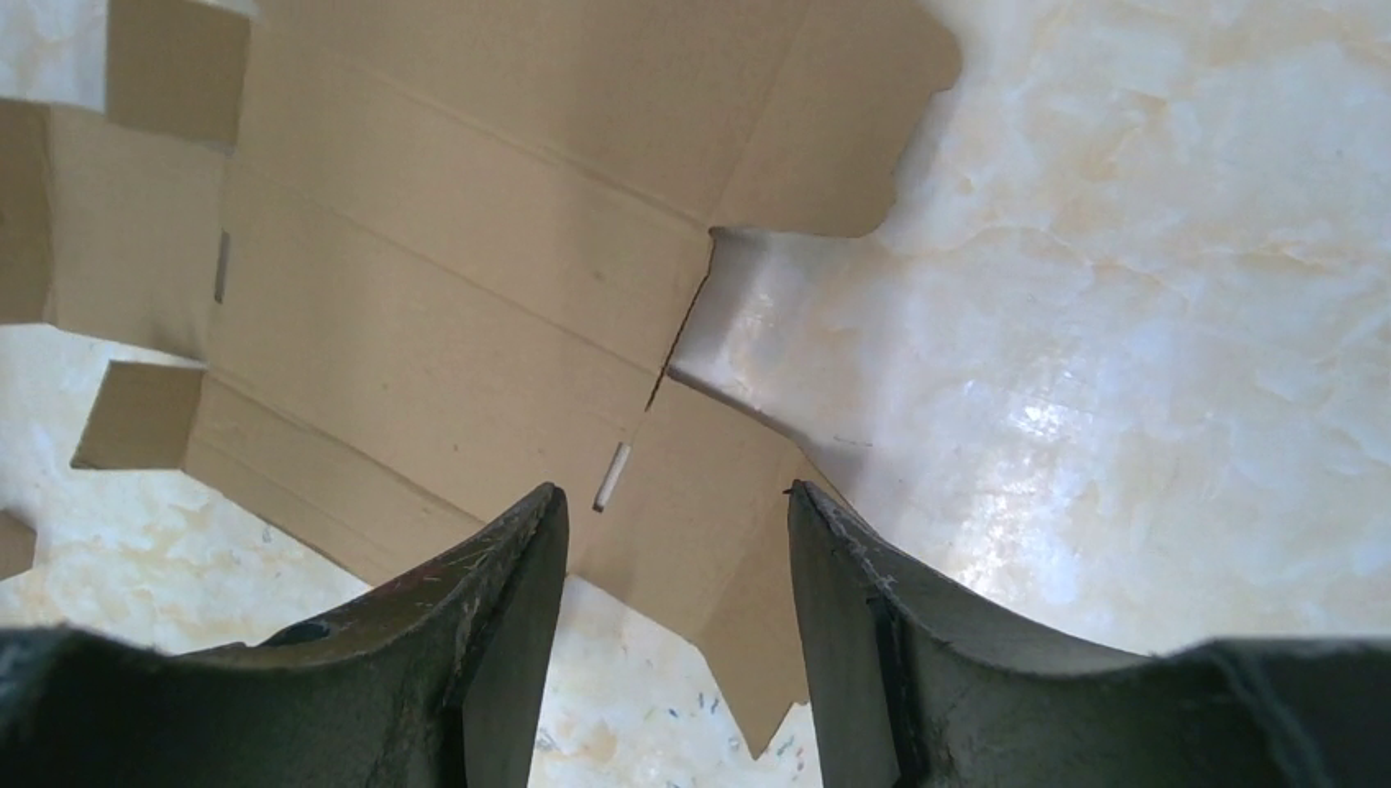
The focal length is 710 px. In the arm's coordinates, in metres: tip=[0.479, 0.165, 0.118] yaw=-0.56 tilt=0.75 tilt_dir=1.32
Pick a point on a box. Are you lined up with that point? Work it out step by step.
Box: pixel (392, 222)
Spot straight below the gripper: (759, 417)
Offset right in the picture ≈ -0.134 m
Offset up in the picture ≈ 0.066 m
Picture right, in the arm's axes = (cos(yaw), sin(yaw)) = (cos(-0.56), sin(-0.56)) = (0.847, -0.531)
Picture up, in the arm's axes = (-sin(yaw), cos(yaw)) = (0.531, 0.847)
Move = offset right × picture right + offset up × picture up = -0.134 × (0.847, -0.531) + 0.066 × (0.531, 0.847) = (-0.078, 0.127) m
New position = tip + move = (0.479, 0.165) + (-0.078, 0.127) = (0.401, 0.292) m
Length of the move = √((-0.078)² + 0.127²) = 0.149 m
Lined up (within 0.02 m)? 0.149 ≥ 0.02, so no
